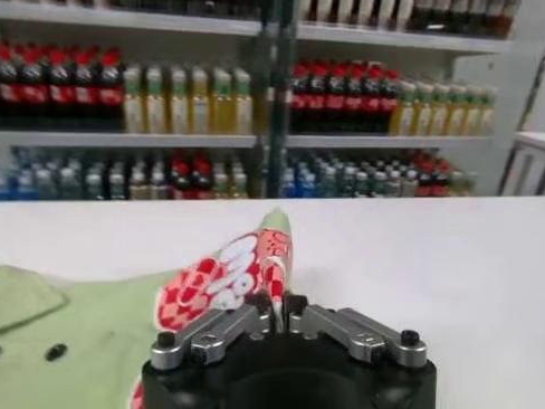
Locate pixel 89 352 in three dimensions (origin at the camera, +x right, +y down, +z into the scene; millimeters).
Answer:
(-152, 122, 294)

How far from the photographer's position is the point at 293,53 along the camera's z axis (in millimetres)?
1130

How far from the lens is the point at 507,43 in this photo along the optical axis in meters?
1.42

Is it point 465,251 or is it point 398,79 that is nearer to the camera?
point 465,251

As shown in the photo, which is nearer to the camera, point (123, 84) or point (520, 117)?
point (123, 84)

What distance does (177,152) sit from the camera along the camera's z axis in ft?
4.55

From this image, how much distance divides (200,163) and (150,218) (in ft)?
2.72

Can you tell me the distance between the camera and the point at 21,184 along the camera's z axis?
45.38 inches

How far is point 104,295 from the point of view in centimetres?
35.7

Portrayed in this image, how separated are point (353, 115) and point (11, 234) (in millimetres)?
1182

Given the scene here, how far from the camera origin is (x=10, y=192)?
1150 mm

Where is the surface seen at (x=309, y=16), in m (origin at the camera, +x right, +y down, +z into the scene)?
(0.122, -0.624, 1.236)

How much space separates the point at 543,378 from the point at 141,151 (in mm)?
1390

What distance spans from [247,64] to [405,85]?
591 mm

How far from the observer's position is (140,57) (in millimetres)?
1378

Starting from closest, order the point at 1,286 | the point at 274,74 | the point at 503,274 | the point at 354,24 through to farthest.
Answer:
the point at 1,286, the point at 503,274, the point at 274,74, the point at 354,24

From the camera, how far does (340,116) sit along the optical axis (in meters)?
1.36
